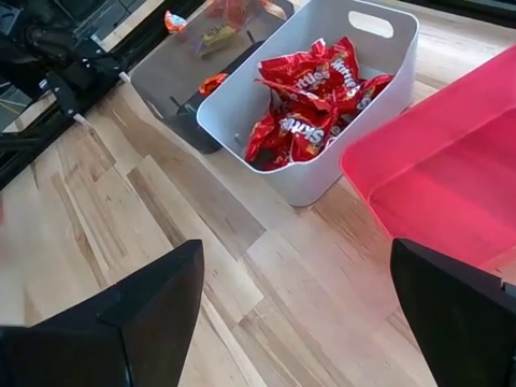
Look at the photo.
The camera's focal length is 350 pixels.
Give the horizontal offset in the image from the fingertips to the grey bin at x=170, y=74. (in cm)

14.7 cm left.

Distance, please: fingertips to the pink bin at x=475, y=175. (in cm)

25.1 cm.

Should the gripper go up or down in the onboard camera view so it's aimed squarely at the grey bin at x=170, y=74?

Up.

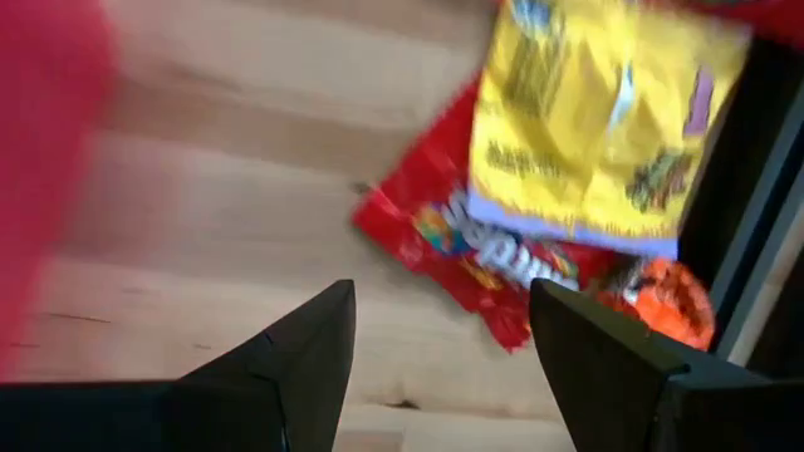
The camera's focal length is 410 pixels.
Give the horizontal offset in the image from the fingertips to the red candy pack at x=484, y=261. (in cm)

1.3 cm right.

